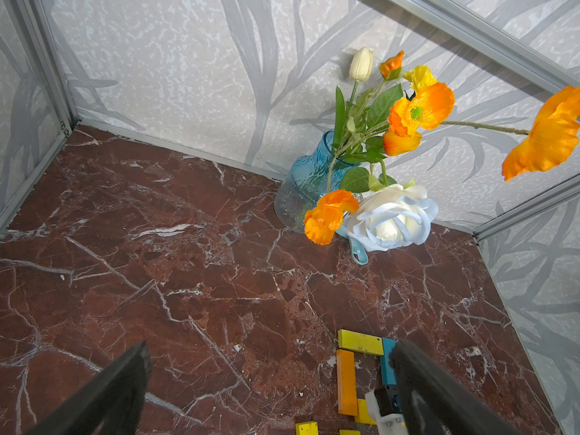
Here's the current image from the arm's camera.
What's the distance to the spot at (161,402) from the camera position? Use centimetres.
31.6 centimetres.
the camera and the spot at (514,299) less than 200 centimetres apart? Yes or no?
Yes.
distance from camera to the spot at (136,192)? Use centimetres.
44.2 centimetres.
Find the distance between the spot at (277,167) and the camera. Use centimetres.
63.2 centimetres.
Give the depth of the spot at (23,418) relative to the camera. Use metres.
0.257 metres.
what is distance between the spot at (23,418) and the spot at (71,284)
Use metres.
0.147 metres.
